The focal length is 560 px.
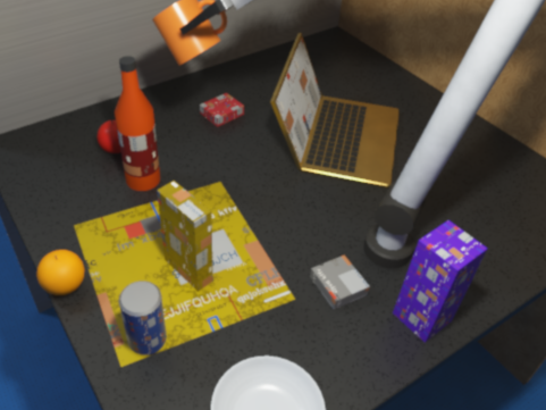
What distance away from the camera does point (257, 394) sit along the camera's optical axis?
2.924 ft

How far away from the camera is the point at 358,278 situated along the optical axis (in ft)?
3.401

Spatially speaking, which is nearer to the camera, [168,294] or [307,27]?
[168,294]

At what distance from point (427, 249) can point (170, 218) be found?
0.421m

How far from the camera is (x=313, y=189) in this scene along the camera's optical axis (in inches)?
48.70

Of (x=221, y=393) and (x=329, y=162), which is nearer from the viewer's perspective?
(x=221, y=393)

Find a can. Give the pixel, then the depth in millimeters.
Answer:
(143, 317), 847 millimeters

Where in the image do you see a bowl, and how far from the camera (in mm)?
[268, 409], 876 mm

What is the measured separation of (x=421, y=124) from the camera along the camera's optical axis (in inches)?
56.23

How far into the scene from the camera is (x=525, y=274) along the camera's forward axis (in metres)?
1.105

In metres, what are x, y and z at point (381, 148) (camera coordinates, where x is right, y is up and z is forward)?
(0.256, 0.135, 1.332)

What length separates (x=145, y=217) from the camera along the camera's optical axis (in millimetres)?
1146

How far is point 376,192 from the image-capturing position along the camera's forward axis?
124.1 cm

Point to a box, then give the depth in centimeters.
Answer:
(186,234), 93.6 centimeters

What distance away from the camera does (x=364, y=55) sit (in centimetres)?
165.7

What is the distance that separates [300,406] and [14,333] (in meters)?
1.205

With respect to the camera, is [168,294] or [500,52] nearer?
[500,52]

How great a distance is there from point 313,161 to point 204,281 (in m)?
0.416

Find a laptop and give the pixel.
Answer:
(333, 127)

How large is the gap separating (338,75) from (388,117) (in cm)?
23.3

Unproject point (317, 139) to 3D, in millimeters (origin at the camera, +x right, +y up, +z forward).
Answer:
(106, 158, 1342)
